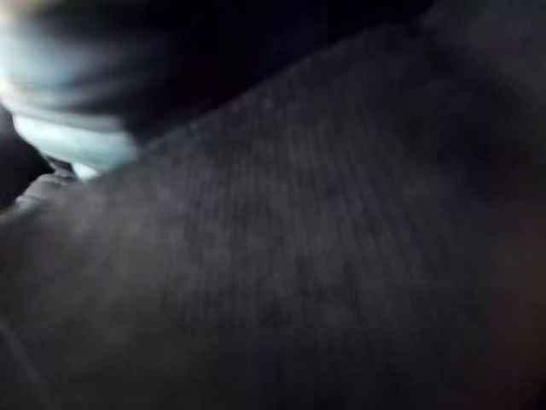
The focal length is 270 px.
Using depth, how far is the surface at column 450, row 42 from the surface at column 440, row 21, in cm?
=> 0.9cm
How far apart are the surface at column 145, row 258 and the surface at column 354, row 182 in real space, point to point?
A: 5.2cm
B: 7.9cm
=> B
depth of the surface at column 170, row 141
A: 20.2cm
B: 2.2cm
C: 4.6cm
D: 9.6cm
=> D
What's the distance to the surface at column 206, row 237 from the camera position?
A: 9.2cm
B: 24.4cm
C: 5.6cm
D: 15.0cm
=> A
